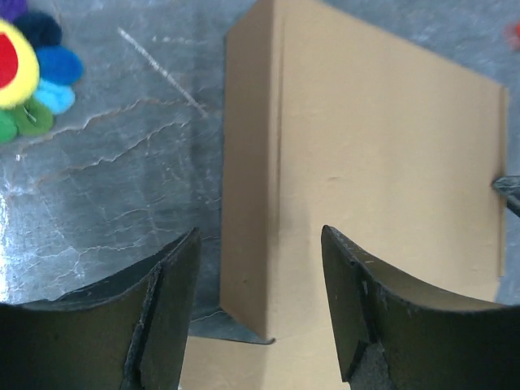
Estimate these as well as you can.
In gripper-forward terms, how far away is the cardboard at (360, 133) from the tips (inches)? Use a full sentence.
The remaining forward travel before the fingers are even with the cardboard at (360, 133) is 2.7 inches.
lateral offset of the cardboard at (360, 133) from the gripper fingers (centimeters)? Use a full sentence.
The arm's lateral step to align the jaws with the cardboard at (360, 133) is 5.9 centimeters right.
